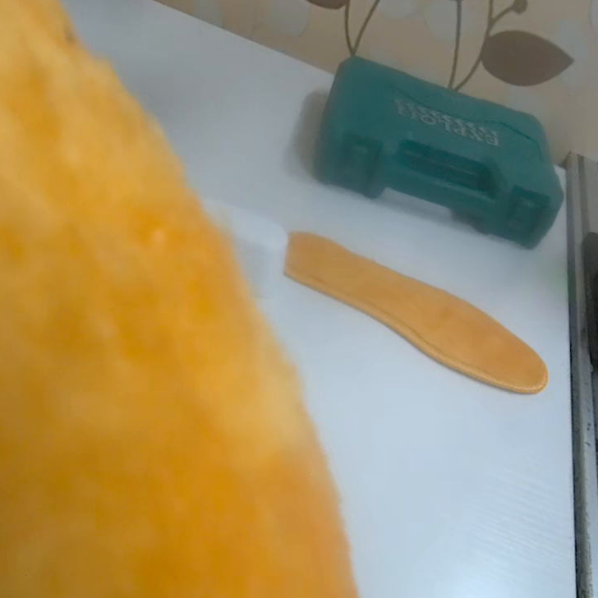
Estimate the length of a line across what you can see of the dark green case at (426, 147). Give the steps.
Physical span ≈ 23.6 cm
Edge pixels: (324, 114), (561, 190)
Span in pixels = √((561 - 324)² + (190 - 114)²) = 249 px
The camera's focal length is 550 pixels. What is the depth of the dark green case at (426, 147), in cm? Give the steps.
Distance = focal length · physical span / span in pixels = 550 · 23.6 / 249 = 52.1 cm
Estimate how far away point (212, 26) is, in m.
0.716
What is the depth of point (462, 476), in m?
0.352
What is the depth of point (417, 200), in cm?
55.5
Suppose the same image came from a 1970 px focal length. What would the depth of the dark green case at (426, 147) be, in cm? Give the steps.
Distance = focal length · physical span / span in pixels = 1970 · 23.6 / 249 = 186.7 cm
